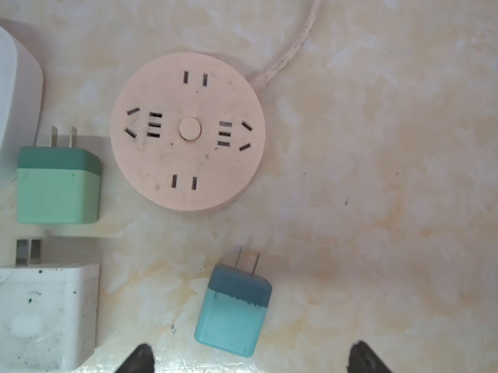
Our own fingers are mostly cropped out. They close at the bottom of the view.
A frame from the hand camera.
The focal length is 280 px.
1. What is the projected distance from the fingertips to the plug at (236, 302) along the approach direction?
7.0 cm.
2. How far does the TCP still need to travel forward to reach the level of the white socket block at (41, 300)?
5.9 cm.
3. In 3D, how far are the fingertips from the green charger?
15.8 cm.
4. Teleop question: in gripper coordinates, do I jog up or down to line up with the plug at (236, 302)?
Down.
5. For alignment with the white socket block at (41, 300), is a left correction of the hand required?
Yes.
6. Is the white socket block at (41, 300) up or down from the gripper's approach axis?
Down.
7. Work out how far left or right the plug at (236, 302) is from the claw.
0.8 cm left.
